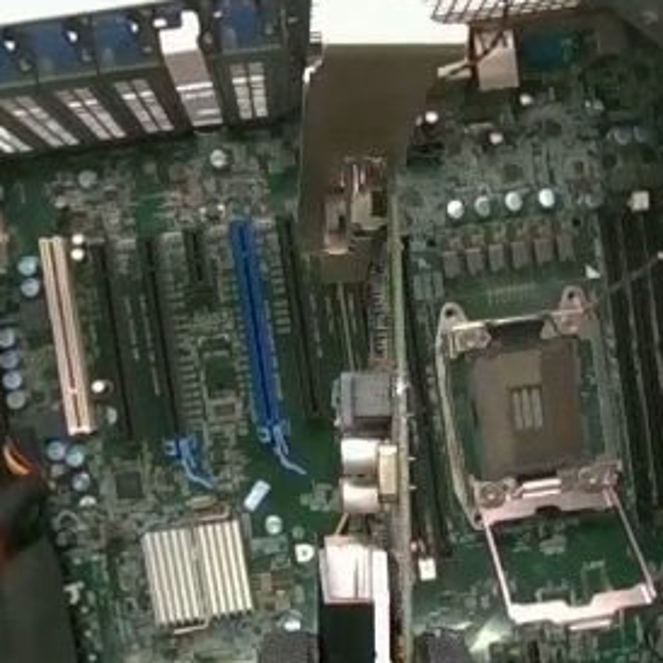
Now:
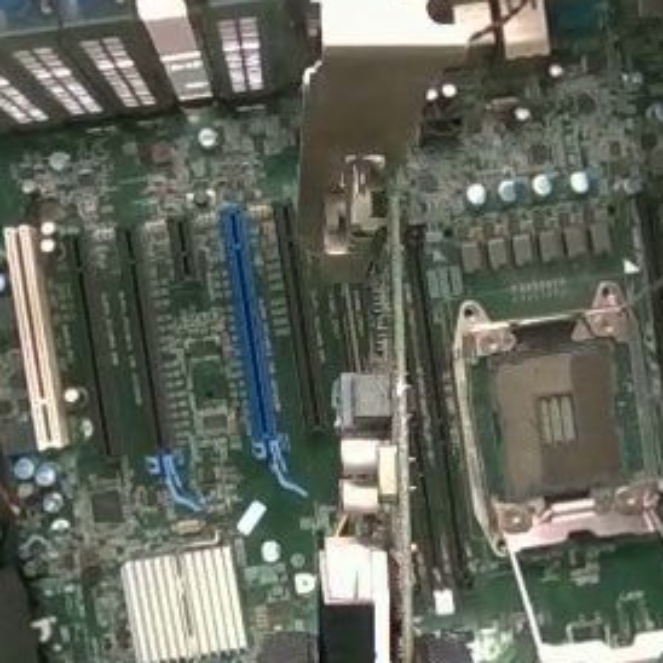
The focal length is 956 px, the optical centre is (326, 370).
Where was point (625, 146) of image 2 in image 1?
[588, 165]
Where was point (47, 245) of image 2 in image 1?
[76, 254]
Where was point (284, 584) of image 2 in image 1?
[285, 553]
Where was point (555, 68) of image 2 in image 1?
[525, 98]
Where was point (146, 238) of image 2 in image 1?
[164, 247]
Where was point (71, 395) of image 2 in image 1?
[97, 386]
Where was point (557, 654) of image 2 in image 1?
[525, 612]
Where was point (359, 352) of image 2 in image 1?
[352, 348]
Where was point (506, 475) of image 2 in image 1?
[483, 457]
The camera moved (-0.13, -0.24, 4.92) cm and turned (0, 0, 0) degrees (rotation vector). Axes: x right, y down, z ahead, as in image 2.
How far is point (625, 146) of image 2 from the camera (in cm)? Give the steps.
Match in image 1: (588, 165)
Lens distortion: small
Without the rotation = (588, 165) rotated by (0, 0, 0) degrees = (588, 165)
Shift in x = 588 - 625 = -37 px
Pixels from centre = 588 - 326 = 262 px
Depth = (focal length * move right - pixels from centre * move ahead) / shift = (956 * (-0.13) - 262 * 4.92) / (-37) = (-124.28 - 1289.04) / (-37) = -1413.32 / (-37) = 38.2 cm
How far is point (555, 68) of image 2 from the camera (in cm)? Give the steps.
Match in image 1: (525, 98)
Lens distortion: small
Without the rotation = (525, 98) rotated by (0, 0, 0) degrees = (525, 98)
Shift in x = 525 - 555 = -30 px
Pixels from centre = 525 - 326 = 199 px
Depth = (focal length * move right - pixels from centre * move ahead) / shift = (956 * (-0.13) - 199 * 4.92) / (-30) = (-124.28 - 979.08) / (-30) = -1103.36 / (-30) = 36.8 cm
